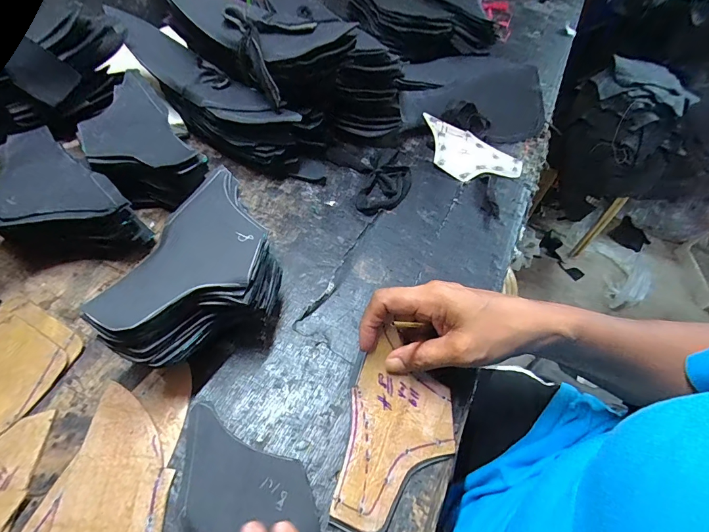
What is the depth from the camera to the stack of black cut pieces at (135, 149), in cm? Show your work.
Opposite edges: (102, 110), (191, 194)
Real size across the view ≈ 12.5 cm
Apparent size = √((191 - 102)² + (194 - 110)²) = 122 px
Focal length ≈ 370 px
Depth = focal length · real size / apparent size = 370 · 12.5 / 122 = 37.9 cm
